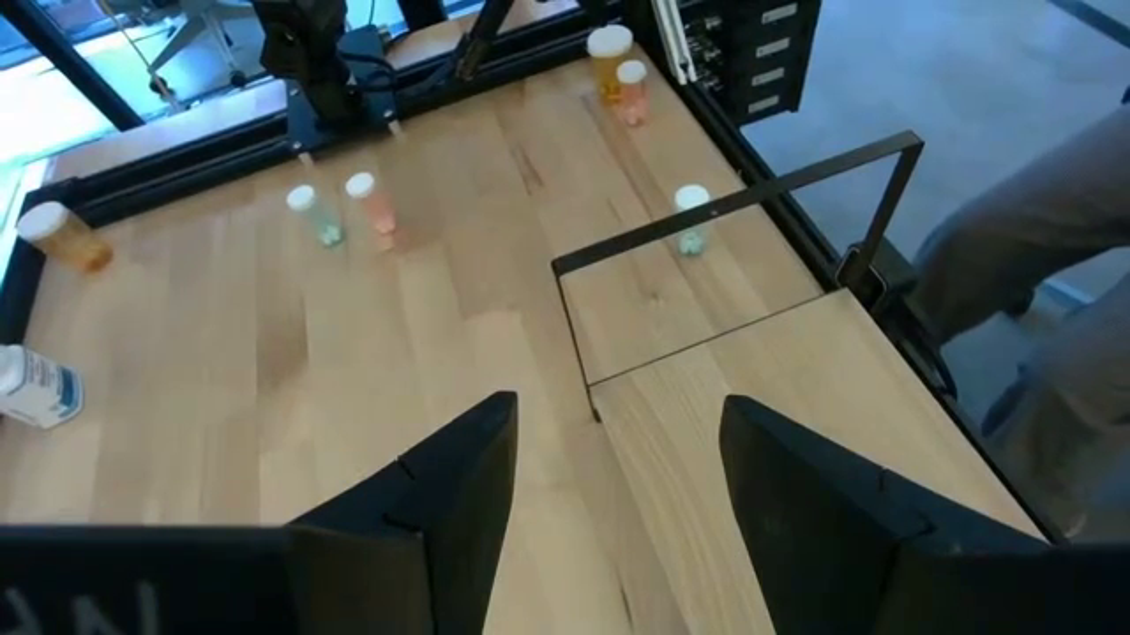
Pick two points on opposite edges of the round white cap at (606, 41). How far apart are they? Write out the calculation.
Physical size ≈ 4.5 cm
Edge pixels: (587, 41), (631, 41)
Apparent size = 631 - 587 = 44 px
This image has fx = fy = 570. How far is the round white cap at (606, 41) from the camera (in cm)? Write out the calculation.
Depth = focal length · physical size / apparent size = 570 · 4.5 / 44 = 58.3 cm
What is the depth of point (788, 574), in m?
0.079
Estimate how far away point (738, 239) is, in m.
0.499
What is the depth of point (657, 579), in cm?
36.6
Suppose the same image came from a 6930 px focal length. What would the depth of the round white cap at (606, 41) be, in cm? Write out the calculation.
Depth = focal length · physical size / apparent size = 6930 · 4.5 / 44 = 708.8 cm
